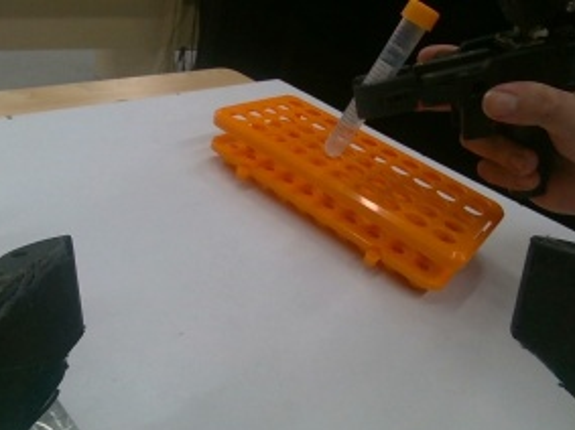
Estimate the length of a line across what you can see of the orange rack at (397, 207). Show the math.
True size ≈ 23.7 cm
Edge pixels: (217, 115), (471, 255)
Size in the image = √((471 − 217)² + (255 − 115)²) = 290 px
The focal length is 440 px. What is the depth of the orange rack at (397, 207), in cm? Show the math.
Distance = focal length × true size / size in the image = 440 × 23.7 / 290 = 36.0 cm
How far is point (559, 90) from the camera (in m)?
0.259
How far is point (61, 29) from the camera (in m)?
1.521
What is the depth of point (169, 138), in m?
0.438
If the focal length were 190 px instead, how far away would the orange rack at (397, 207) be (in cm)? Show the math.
Distance = focal length × true size / size in the image = 190 × 23.7 / 290 = 15.5 cm
